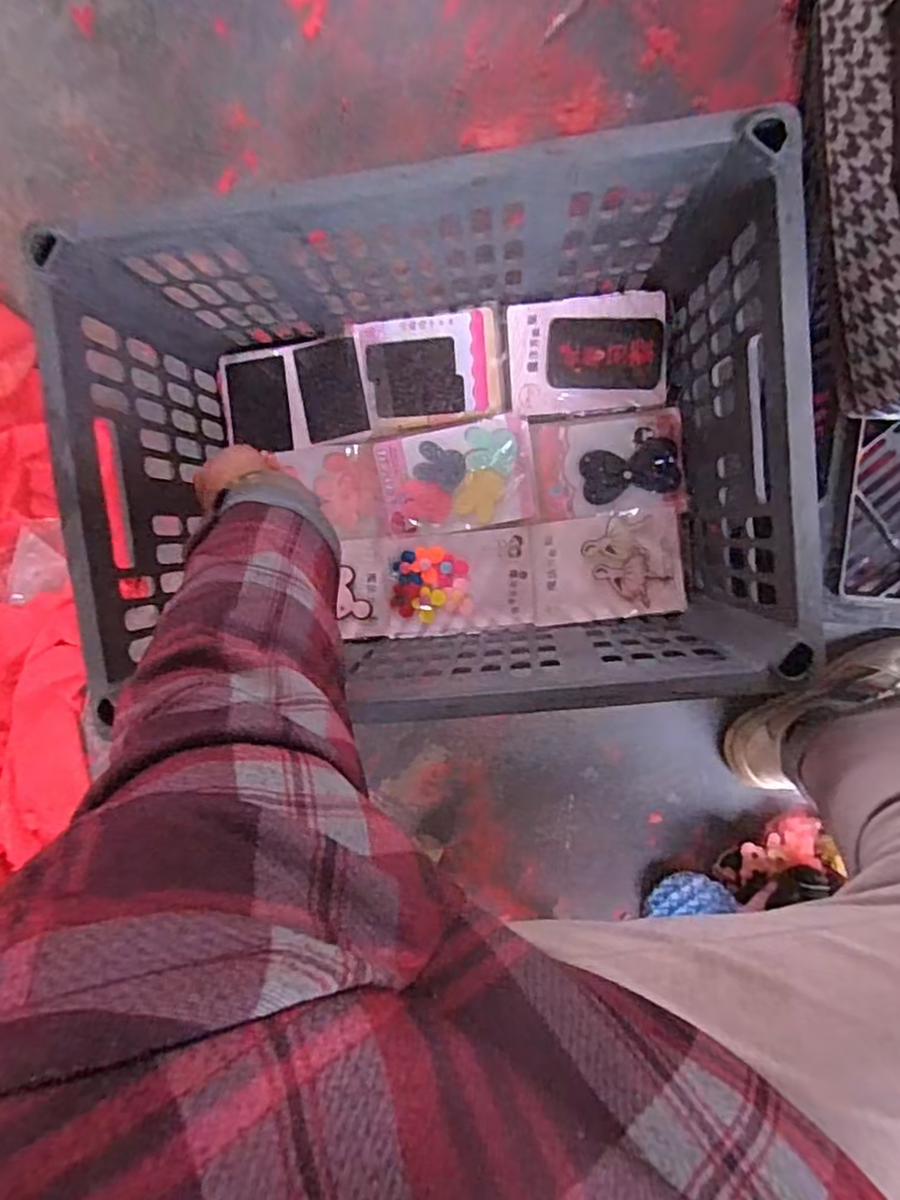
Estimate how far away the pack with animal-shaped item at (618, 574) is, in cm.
61.3
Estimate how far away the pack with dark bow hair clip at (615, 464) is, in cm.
60.7
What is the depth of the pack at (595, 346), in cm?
59.6
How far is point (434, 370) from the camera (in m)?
0.601
